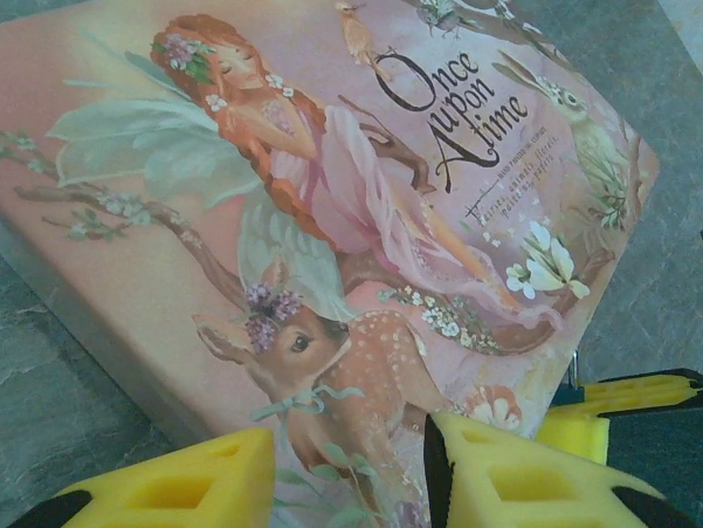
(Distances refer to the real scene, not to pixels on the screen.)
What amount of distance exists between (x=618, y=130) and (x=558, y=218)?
0.269ft

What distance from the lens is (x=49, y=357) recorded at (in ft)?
0.539

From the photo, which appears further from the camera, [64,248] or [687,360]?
[687,360]

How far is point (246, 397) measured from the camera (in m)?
0.112

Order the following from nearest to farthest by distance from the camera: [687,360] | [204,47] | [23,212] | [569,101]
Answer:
1. [23,212]
2. [204,47]
3. [569,101]
4. [687,360]

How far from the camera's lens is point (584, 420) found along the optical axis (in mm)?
171

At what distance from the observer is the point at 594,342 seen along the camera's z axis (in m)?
0.305

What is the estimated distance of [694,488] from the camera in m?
0.151

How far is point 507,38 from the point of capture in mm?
218

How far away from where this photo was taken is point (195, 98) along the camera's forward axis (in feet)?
0.431

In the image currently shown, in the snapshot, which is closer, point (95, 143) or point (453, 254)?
point (95, 143)

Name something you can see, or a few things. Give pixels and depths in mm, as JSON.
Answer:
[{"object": "pink box", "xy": [325, 219], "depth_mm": 140}]

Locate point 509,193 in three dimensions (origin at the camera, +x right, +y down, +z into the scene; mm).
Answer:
(61, -27, 179)

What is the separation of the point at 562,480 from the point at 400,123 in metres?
0.131

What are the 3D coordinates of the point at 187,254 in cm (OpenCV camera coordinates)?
(-4.2, -0.2, 11.8)

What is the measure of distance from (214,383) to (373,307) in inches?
1.96

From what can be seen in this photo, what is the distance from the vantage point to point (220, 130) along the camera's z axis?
133 millimetres

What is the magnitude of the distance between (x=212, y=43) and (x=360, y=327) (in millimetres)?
98
